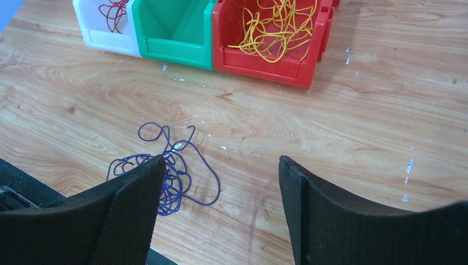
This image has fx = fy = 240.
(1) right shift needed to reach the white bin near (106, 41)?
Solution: No.
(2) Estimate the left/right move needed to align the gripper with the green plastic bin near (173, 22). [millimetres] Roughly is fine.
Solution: The lateral move that lines the hand up with the green plastic bin near (173, 22) is 87 mm left.
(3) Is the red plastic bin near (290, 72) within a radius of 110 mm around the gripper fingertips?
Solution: No.
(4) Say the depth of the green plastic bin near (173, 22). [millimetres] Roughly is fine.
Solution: The camera sees the green plastic bin near (173, 22) at a depth of 367 mm.
